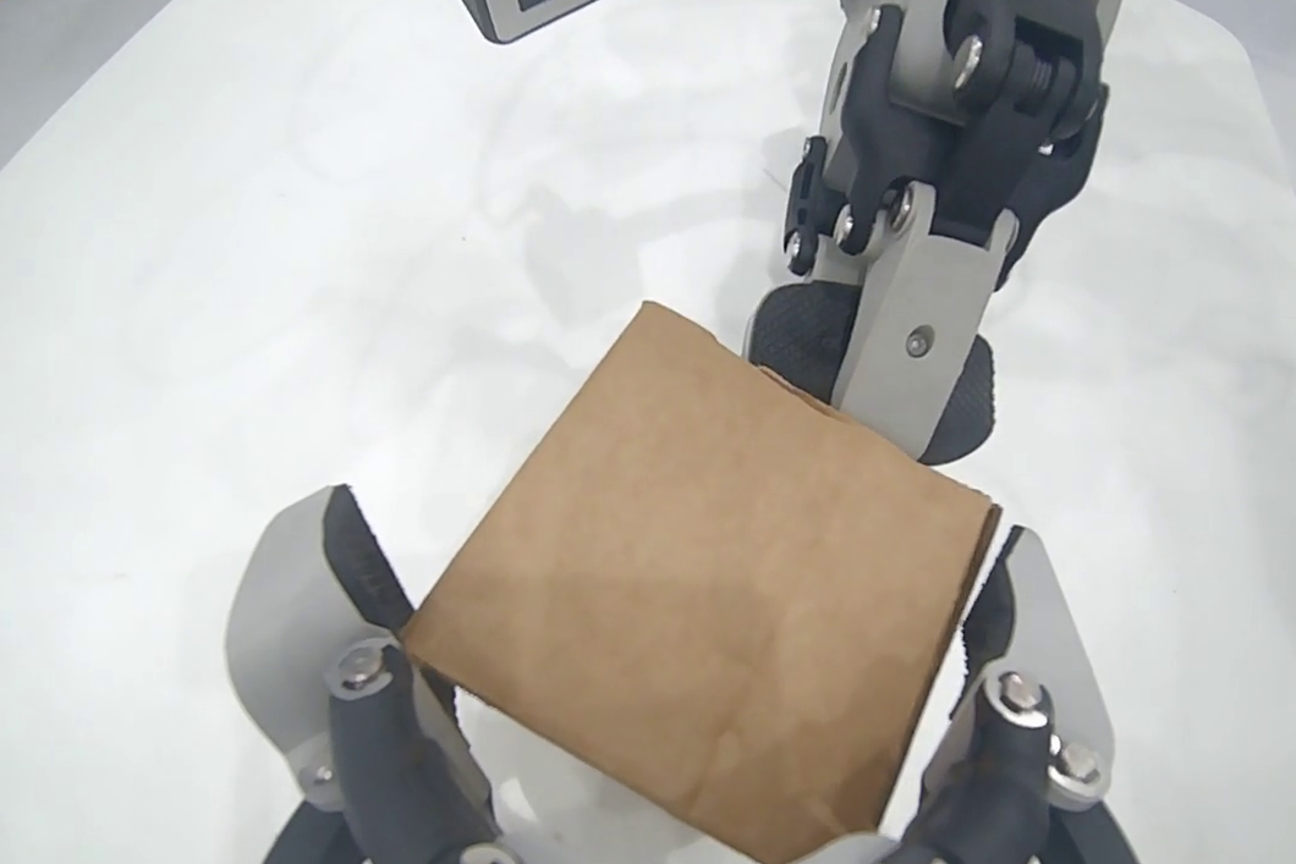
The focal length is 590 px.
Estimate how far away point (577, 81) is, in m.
0.252
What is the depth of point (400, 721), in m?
0.075
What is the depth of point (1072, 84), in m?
0.076
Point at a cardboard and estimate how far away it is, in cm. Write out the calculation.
Position in the image: (715, 588)
Opposite edges: (519, 471), (919, 709)
Size in the image = √((919 − 519)² + (709 − 471)²) = 465 px
True size ≈ 7.9 cm
Depth = focal length × true size / size in the image = 590 × 7.9 / 465 = 10.0 cm
